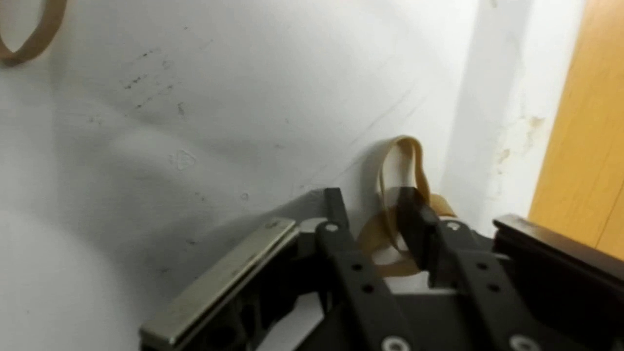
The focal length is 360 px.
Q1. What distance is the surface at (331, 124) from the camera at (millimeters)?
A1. 164 millimeters

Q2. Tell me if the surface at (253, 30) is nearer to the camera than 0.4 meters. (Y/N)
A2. Y

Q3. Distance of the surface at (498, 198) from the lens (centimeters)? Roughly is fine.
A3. 17 centimeters

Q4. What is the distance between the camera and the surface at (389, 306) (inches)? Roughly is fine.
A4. 3 inches

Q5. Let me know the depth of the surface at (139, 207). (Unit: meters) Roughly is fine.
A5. 0.18 meters

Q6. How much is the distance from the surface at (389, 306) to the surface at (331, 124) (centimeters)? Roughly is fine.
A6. 10 centimeters

